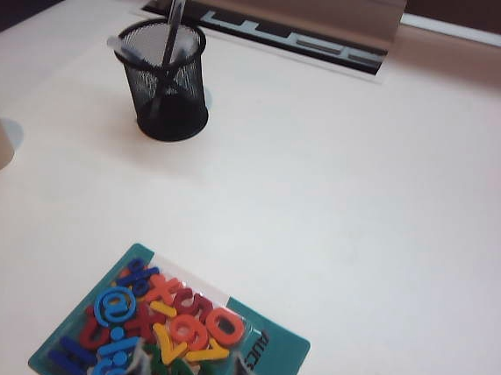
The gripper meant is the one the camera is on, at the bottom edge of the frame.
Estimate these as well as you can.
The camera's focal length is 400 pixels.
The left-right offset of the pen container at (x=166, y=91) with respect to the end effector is 5.7 centimetres left.
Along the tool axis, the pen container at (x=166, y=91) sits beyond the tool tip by 34.0 centimetres.
